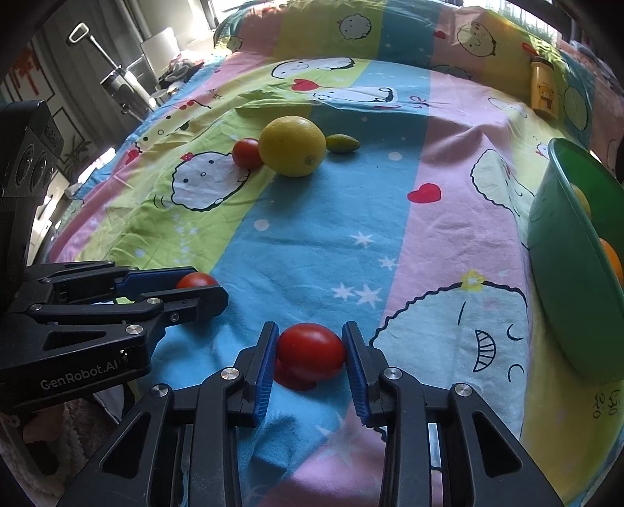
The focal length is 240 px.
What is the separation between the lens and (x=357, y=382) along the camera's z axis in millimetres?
82

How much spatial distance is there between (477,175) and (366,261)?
11.8cm

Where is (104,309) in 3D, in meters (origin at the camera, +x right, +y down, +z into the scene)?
(-0.085, 0.017, 0.072)

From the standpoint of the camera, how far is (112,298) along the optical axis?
0.363 feet

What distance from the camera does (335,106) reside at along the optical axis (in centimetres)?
20.6

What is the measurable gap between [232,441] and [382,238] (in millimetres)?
142

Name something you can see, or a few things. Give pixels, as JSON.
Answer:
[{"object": "green bowl", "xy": [566, 273]}]

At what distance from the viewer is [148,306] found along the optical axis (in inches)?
3.37

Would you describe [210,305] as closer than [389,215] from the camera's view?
Yes

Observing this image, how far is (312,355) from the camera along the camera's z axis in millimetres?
100

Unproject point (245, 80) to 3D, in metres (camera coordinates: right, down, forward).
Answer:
(-0.126, -0.363, 0.352)

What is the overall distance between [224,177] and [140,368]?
7.53 inches

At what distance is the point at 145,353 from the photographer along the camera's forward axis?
0.232ft

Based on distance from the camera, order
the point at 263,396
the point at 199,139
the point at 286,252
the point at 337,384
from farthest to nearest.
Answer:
the point at 199,139, the point at 286,252, the point at 337,384, the point at 263,396

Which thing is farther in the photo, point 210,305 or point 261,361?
point 210,305

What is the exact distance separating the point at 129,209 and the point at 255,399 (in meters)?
0.267

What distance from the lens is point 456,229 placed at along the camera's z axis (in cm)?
13.7

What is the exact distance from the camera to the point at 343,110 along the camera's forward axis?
20.3cm
